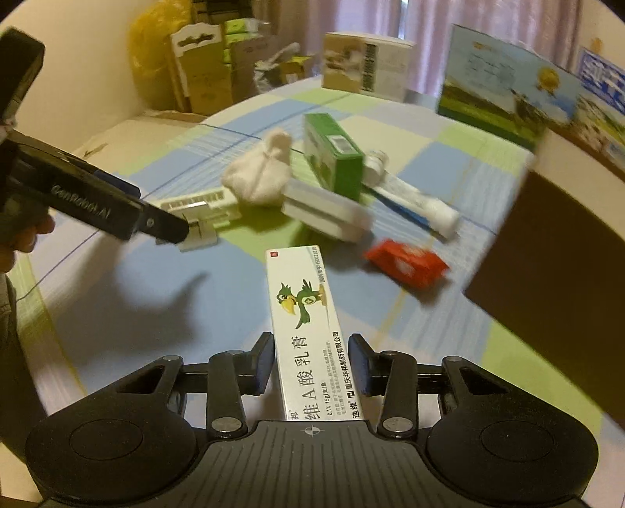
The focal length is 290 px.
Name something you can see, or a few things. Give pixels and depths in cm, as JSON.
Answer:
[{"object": "brown box", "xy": [554, 242], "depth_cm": 13.0}, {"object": "ointment carton", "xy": [308, 331], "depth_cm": 14.1}]

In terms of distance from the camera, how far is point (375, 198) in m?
0.290

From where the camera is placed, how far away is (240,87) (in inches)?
40.88

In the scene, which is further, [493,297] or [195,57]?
[195,57]

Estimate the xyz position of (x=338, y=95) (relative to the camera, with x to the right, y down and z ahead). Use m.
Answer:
(0.054, -0.359, 0.521)

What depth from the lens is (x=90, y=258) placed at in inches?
8.90

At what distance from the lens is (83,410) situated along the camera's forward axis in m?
0.049

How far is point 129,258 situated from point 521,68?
65.8cm

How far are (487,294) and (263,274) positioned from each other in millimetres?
172

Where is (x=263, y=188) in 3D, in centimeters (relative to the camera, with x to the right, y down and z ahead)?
(-3.9, -6.7, 23.0)

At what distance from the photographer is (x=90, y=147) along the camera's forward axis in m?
1.078

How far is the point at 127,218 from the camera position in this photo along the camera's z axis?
11.5 cm

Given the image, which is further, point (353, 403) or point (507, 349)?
point (507, 349)

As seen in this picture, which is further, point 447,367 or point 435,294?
point 435,294

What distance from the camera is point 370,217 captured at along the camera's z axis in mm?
214

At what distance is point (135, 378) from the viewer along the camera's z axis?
0.237ft

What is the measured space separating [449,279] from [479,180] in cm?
20.2

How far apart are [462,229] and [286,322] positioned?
0.213 meters
